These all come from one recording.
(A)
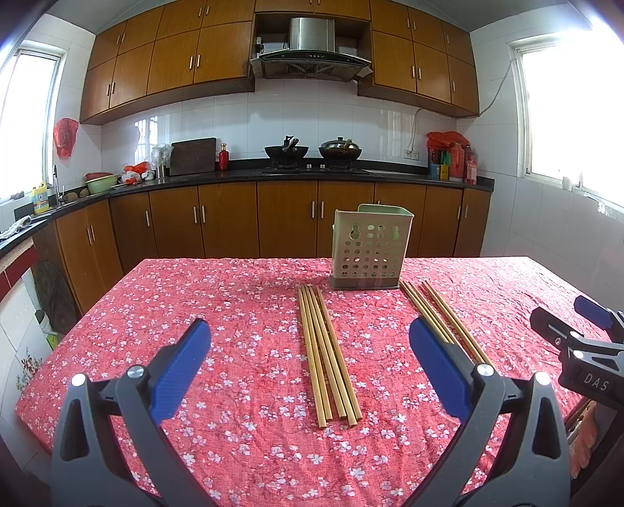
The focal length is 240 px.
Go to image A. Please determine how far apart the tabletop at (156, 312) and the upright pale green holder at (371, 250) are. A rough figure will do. About 0.37 m.
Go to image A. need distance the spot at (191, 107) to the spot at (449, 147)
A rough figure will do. About 2.28 m.
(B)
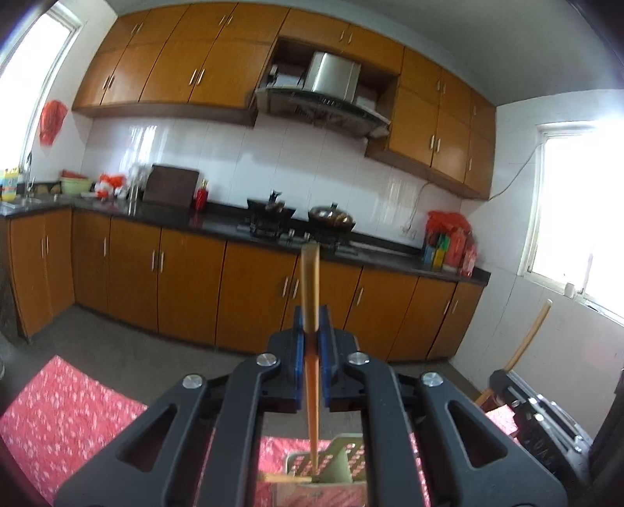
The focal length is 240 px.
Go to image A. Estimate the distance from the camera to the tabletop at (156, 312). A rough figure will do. About 0.32 m.
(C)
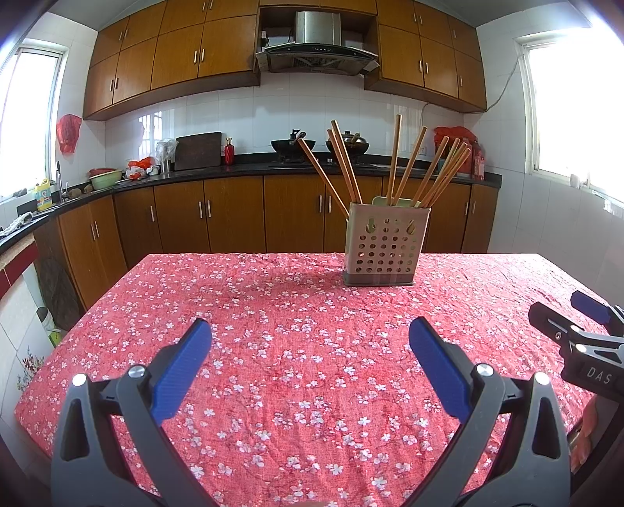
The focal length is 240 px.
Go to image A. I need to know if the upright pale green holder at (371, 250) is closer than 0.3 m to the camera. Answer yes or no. No.
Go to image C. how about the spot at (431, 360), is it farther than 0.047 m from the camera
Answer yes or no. Yes.
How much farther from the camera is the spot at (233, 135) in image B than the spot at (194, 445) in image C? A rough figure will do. 1.41 m.
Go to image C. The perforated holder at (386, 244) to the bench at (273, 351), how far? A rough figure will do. About 0.24 m.
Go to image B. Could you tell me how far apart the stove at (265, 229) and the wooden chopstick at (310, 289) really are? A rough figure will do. About 1.32 m.
